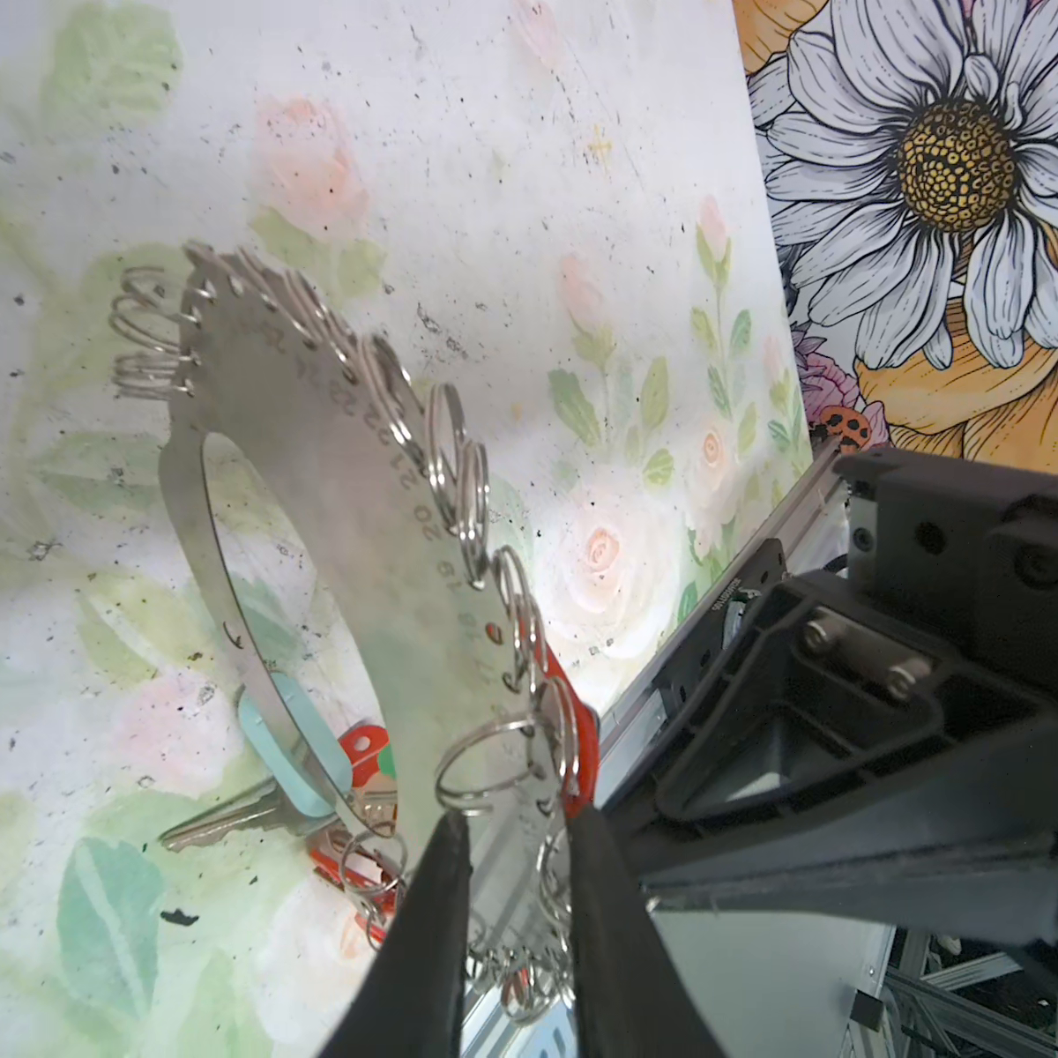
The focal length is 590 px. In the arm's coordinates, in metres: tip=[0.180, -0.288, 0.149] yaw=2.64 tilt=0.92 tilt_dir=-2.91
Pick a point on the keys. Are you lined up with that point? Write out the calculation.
Keys: at (226, 825)
Going straight down, the gripper lands at: (214, 710)
Gap right in the image ~ 0.006 m
Gap up in the image ~ -0.036 m
Image right, in the arm's axes = (cos(yaw), sin(yaw)) = (cos(2.64), sin(2.64)) = (-0.877, 0.481)
Image up, in the arm's axes = (-sin(yaw), cos(yaw)) = (-0.481, -0.877)
Move = gap right * image right + gap up * image up = 0.006 * (-0.877, 0.481) + (-0.036) * (-0.481, -0.877) = (0.012, 0.034) m
Goal = tip + move = (0.180, -0.288) + (0.012, 0.034) = (0.192, -0.254) m
Length of the move = sqrt(0.012**2 + 0.034**2) = 0.036 m
Lined up (within 0.02 m)? 0.036 >= 0.02, so no
